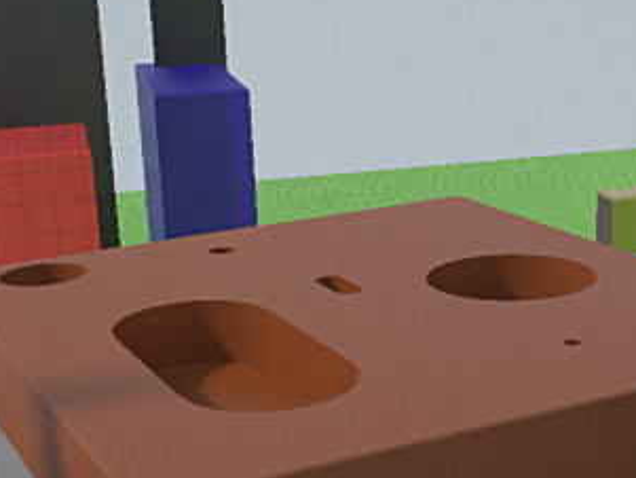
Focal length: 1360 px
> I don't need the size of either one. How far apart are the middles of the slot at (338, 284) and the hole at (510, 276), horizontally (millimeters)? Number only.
43
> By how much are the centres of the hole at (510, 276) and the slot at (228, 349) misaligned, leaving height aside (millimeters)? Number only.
83
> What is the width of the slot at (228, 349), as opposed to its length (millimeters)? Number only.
38
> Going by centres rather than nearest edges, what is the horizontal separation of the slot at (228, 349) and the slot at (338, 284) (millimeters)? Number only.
53
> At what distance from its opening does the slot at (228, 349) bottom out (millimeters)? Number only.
16
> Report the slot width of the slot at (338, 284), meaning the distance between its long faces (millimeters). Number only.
7
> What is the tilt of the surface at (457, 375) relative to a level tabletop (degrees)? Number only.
0
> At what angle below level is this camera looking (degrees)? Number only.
14
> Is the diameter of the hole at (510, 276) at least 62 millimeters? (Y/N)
N
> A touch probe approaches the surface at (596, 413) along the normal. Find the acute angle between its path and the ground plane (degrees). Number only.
1
